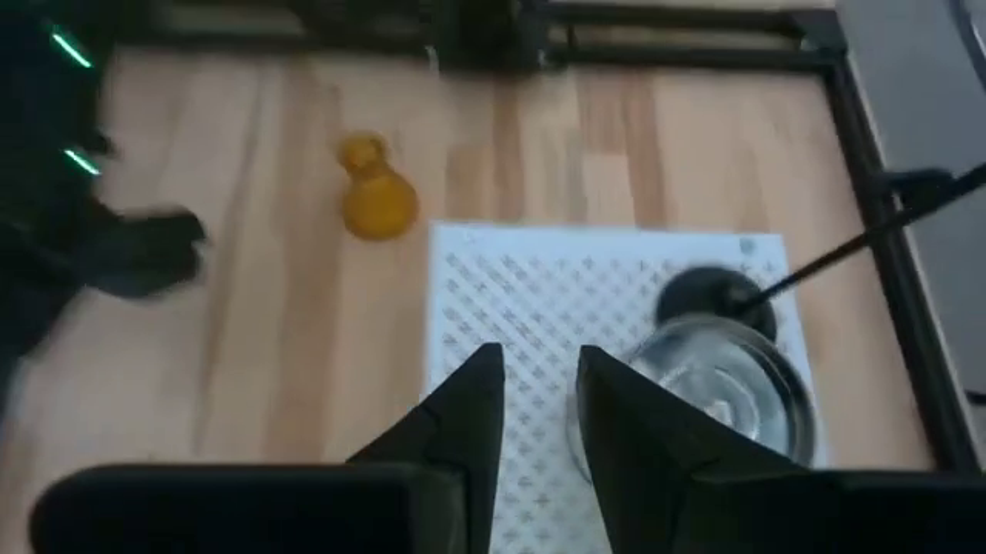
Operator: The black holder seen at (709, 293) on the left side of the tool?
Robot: nope
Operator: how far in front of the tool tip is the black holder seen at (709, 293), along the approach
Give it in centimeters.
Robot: 16.1 centimeters from the fingertips.
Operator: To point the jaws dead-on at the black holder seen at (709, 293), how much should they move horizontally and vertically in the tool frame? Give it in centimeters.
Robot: Shift 10.9 centimeters to the right and 4.8 centimeters down.
